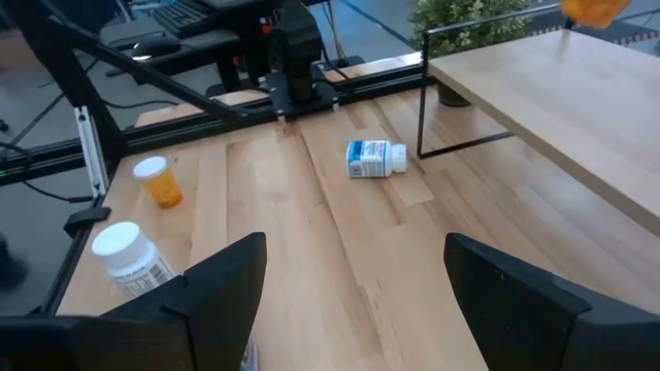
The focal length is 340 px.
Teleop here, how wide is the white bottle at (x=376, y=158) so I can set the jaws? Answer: 0.052 m.
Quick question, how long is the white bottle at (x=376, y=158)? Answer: 0.081 m.
